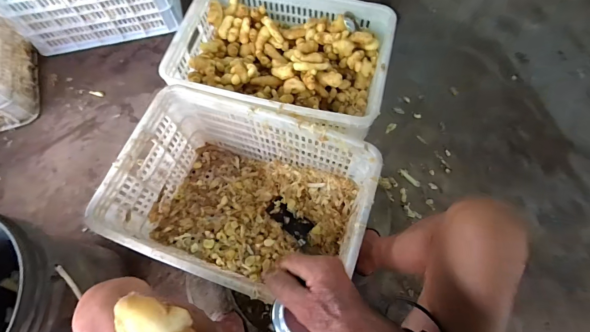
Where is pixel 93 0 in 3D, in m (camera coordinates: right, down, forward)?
(-0.643, -0.528, 0.989)

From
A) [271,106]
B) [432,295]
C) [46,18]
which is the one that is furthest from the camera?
[46,18]

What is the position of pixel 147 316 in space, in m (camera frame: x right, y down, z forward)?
(-0.115, 0.117, 0.241)

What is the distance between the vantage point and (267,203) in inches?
33.99

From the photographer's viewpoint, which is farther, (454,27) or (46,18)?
(454,27)

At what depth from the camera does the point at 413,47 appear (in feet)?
3.41

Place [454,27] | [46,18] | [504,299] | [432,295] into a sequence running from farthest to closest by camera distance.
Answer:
[454,27]
[46,18]
[432,295]
[504,299]

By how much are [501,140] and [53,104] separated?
1.47 m

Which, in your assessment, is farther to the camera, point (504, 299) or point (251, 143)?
point (251, 143)

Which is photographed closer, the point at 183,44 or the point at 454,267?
the point at 454,267

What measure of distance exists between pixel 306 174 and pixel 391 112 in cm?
37.7

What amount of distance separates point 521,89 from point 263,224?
36.13 inches

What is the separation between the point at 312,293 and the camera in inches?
12.59

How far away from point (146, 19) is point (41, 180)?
634 mm

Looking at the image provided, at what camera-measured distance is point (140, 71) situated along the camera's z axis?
1109 millimetres

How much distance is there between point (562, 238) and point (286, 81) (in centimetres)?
85.9

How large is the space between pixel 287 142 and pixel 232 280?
350 millimetres

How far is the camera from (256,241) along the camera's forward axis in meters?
0.84

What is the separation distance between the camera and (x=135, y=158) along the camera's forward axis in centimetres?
67.8

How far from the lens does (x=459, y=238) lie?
1.323ft

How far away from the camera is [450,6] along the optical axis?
1.18 meters

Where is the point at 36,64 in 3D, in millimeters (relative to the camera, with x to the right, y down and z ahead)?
(-928, -364, 1111)

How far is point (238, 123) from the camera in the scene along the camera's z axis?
0.76 m
